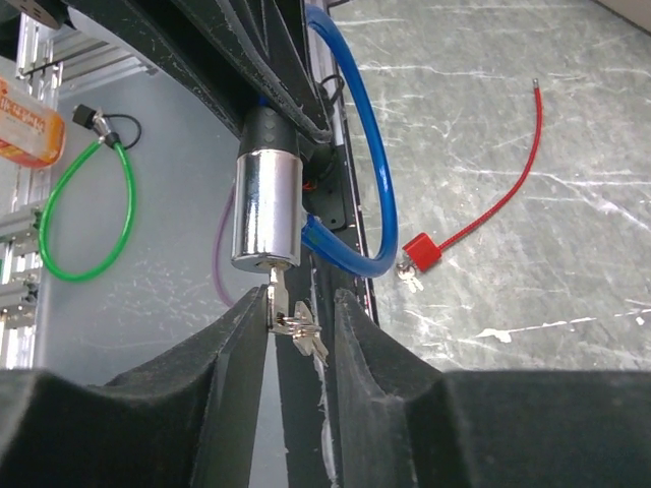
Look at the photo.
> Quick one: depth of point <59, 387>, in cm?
Somewhere near 4 cm.
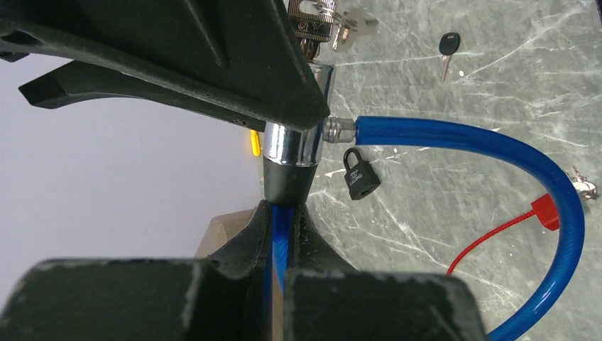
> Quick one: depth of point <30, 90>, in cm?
Somewhere near 14 cm.
